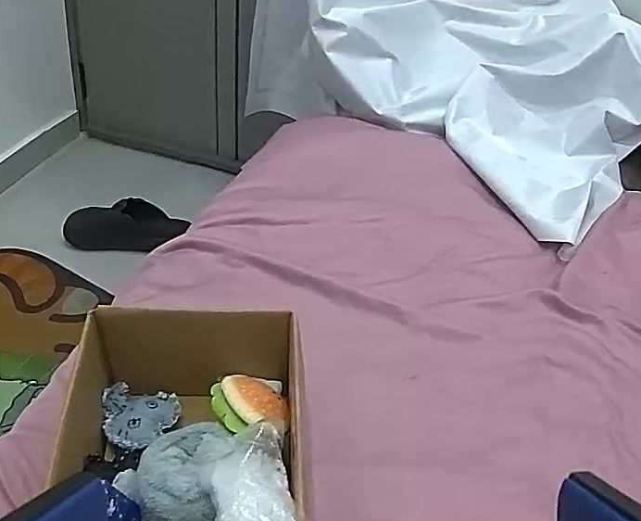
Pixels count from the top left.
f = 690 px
cardboard box (x, y)	(194, 336)
pixel of the grey plush	(181, 498)
estimated depth of the point at (81, 98)	185 cm
the point at (49, 414) → the point at (435, 9) length	82 cm
burger toy (x, y)	(255, 400)
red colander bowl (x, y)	no red colander bowl visible
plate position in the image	not in this picture
can see the pink bed	yes
